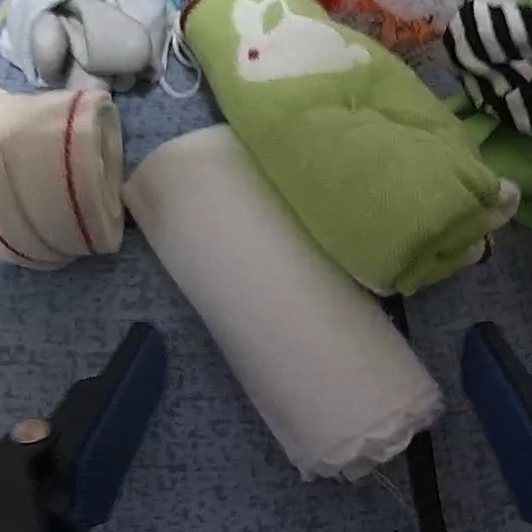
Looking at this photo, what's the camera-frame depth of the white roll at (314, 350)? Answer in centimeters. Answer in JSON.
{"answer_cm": 10.4}
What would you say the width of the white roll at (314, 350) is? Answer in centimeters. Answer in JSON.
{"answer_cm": 3.3}
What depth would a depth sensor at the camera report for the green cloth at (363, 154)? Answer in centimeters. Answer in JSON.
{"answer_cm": 11.3}
